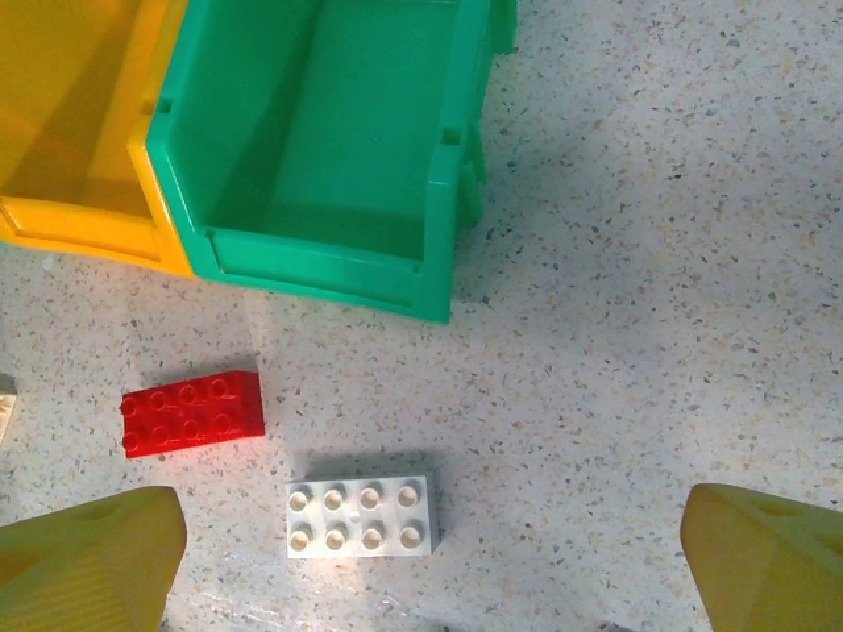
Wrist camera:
What does the white brick measure across? A gripper closing on the white brick needs an opening of about 1.3 in.
how long is the white brick At its longest, the white brick measures roughly 2.6 in.
Distance of the white brick from the lens? The range from the camera to the white brick is 8.5 in.
